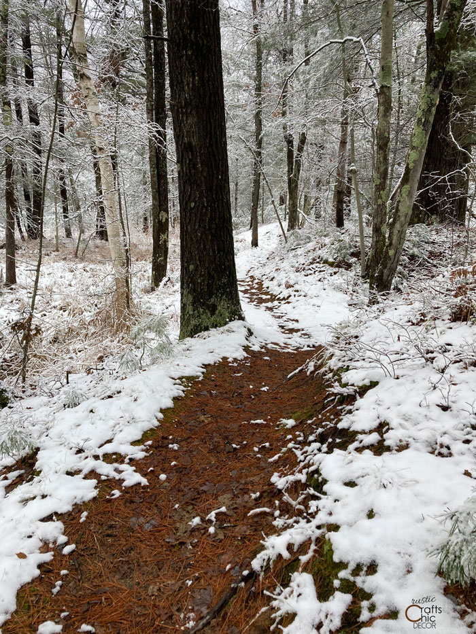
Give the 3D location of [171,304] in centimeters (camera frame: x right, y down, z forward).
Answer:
(-156, -30, 780)

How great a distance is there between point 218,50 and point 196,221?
222 cm

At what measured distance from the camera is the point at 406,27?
9320 mm

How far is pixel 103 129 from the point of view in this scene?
6.60 m

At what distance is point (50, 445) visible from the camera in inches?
106

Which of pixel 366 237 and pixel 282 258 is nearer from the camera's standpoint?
pixel 366 237

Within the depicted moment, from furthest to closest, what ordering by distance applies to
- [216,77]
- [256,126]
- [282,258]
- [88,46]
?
[256,126] → [282,258] → [88,46] → [216,77]

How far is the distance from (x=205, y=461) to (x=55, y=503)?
1.04 m

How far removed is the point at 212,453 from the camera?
2.70m

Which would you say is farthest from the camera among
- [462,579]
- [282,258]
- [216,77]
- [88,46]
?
[282,258]

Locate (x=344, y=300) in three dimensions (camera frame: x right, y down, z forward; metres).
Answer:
(2.42, -0.37, 7.54)

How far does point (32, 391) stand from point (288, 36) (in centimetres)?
1041

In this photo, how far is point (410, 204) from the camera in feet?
16.5

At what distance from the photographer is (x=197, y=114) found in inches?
171

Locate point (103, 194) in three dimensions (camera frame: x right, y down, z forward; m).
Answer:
(-2.82, -2.57, 6.96)

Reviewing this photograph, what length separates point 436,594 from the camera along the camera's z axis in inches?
48.8

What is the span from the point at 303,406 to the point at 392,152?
9697mm

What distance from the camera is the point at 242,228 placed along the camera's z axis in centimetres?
3116

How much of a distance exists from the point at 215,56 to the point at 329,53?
6.73 metres

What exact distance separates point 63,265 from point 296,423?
12.5 metres

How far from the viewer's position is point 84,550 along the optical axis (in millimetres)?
1939

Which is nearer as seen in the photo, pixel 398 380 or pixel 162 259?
pixel 398 380

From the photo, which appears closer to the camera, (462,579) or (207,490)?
(462,579)
